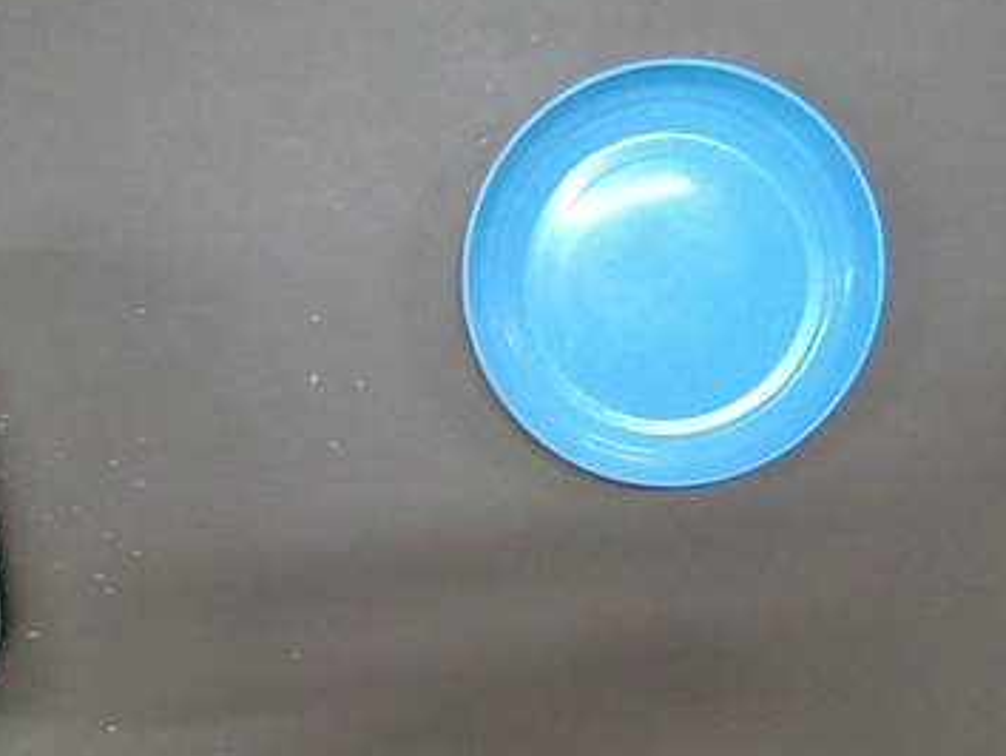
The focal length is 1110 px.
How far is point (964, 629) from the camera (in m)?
0.566
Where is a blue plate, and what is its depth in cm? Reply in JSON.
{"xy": [672, 262], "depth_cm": 53.0}
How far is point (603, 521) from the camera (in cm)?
55.7
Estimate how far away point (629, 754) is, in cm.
57.7
